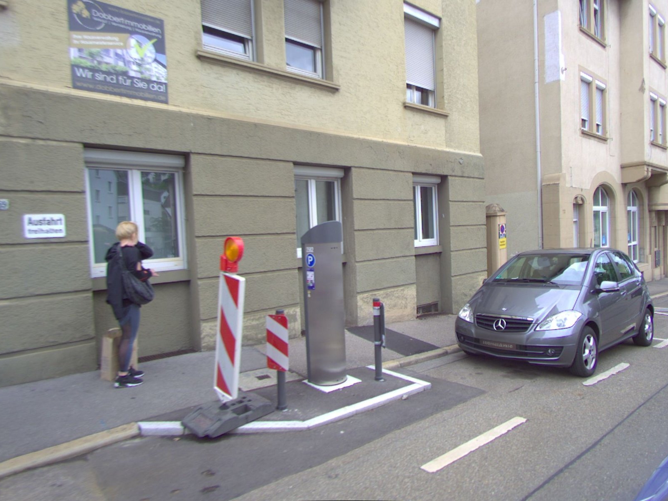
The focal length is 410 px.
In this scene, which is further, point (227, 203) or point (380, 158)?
point (380, 158)

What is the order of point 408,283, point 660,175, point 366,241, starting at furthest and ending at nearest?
point 660,175 → point 408,283 → point 366,241

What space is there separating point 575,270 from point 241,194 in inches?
232

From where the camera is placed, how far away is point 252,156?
19.4ft

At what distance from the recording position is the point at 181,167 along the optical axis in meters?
5.64

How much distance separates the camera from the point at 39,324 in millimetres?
4428

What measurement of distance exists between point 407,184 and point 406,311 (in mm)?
2337

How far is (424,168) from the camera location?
8.21m

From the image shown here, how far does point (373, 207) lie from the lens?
24.2 ft

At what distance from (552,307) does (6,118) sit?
6.36 metres

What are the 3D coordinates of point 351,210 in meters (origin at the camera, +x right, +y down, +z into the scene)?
(0.31, -0.67, 7.15)

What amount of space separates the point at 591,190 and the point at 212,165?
13.2 m

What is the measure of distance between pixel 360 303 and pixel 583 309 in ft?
11.2

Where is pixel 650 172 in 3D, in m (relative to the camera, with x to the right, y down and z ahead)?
(12.14, -2.88, 15.37)

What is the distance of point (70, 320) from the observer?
15.1ft

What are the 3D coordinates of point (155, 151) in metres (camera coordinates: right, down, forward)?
(-2.25, -1.20, 5.32)

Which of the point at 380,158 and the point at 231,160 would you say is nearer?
the point at 231,160

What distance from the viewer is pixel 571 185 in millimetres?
12646

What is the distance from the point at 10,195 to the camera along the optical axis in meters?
4.28

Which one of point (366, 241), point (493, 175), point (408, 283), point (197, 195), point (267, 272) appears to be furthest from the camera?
point (493, 175)

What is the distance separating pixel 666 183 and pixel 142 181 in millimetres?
21489

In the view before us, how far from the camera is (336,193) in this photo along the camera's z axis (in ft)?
24.1

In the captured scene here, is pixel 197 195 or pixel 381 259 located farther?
pixel 381 259
